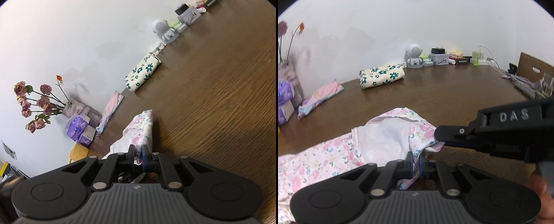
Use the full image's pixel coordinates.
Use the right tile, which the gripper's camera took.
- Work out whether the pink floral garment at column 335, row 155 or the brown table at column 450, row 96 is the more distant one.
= brown table
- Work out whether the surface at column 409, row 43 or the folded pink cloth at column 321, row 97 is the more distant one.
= surface at column 409, row 43
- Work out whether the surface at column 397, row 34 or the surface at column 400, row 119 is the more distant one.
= surface at column 397, row 34
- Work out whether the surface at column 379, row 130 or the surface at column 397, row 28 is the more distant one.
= surface at column 397, row 28
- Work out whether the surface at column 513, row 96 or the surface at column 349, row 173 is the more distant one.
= surface at column 513, row 96
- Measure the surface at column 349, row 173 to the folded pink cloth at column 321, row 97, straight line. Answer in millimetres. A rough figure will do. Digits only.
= 479
